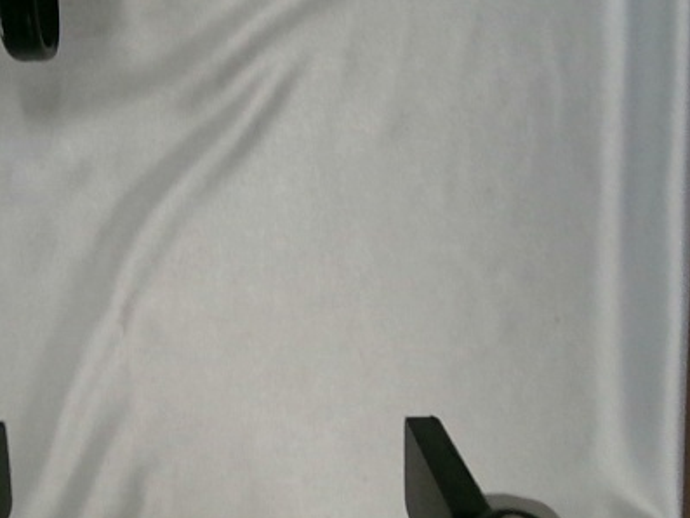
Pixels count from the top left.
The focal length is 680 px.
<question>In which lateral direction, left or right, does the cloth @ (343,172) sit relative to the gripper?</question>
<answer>right</answer>
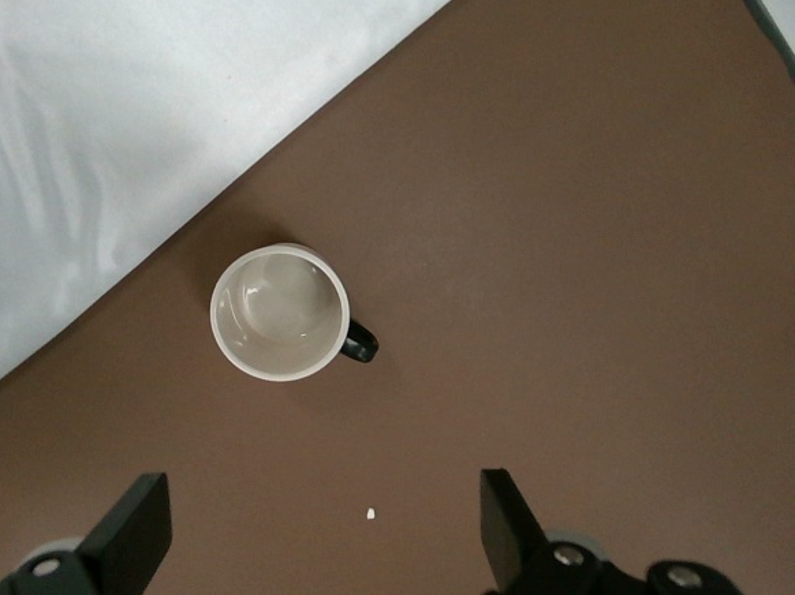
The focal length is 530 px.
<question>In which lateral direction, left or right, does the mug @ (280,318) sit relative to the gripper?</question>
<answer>left</answer>
